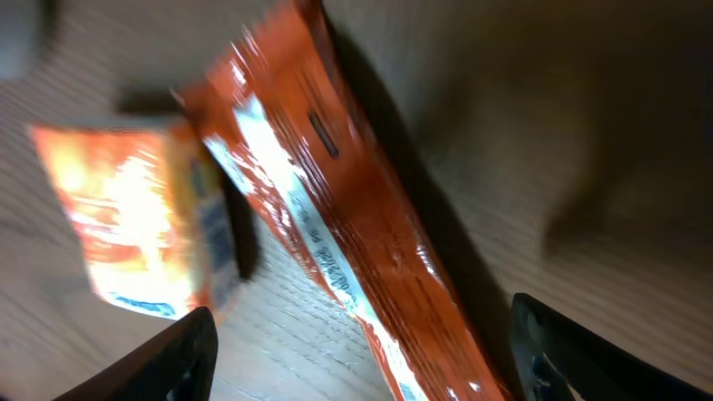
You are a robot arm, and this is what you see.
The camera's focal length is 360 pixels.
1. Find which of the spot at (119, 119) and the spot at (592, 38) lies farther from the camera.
spot at (119, 119)
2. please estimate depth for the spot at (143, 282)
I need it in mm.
123
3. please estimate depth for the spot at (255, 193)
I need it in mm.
111
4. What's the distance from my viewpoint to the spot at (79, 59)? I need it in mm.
134
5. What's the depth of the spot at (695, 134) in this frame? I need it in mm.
86
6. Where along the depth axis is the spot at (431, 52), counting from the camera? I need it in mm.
97
